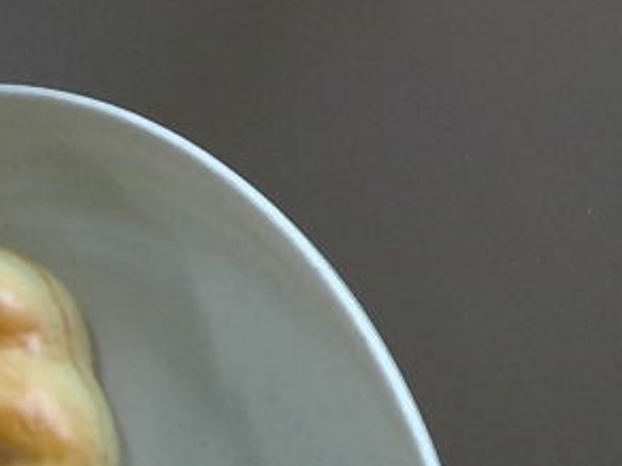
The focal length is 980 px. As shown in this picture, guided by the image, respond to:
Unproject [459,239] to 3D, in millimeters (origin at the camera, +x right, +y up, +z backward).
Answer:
(55, -2, -367)

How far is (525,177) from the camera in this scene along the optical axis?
1.170 feet

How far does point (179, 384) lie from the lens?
189mm

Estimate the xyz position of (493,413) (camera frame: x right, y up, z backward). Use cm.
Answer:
(6.6, -6.6, -36.3)

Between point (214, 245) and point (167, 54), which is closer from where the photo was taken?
point (214, 245)

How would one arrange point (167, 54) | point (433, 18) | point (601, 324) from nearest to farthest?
point (601, 324)
point (433, 18)
point (167, 54)

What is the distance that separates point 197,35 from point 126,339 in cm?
24.0

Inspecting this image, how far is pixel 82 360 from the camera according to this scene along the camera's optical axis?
189 millimetres

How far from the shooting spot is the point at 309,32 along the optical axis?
1.278 feet

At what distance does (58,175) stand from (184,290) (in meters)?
0.032

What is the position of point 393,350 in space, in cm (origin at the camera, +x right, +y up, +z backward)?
(3.1, -4.4, -37.8)

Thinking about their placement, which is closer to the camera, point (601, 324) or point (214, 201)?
point (214, 201)

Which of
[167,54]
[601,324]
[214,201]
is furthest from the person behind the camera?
[167,54]

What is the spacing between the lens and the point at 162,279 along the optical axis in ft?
0.616

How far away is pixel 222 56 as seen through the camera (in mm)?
405

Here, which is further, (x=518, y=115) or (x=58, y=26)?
(x=58, y=26)

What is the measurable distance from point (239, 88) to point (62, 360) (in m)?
0.232

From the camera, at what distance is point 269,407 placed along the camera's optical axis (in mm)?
181

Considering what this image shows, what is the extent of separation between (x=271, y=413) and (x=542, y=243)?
0.649 feet

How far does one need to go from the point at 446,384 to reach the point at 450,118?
99 mm

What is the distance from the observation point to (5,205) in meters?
0.195

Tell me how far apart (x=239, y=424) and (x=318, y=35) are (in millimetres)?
233

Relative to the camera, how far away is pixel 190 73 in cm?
41.0
